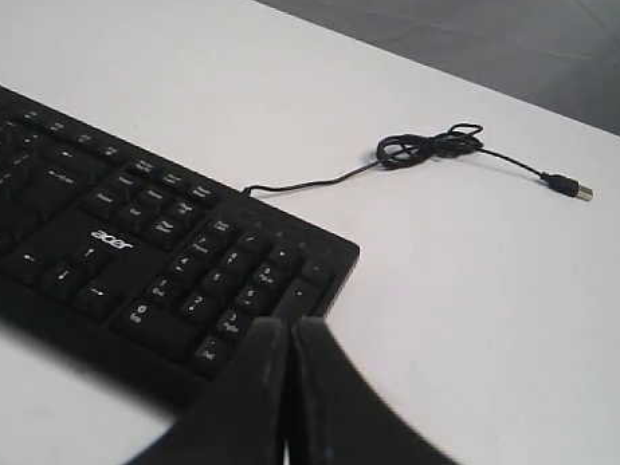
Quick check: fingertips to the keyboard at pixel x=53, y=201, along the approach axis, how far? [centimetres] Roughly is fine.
Roughly 23 cm.
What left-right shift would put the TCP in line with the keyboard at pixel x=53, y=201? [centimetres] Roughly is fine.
Around 12 cm left.
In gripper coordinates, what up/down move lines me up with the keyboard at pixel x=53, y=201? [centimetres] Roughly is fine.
It's 4 cm down.
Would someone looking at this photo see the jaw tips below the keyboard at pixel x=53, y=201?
Yes.
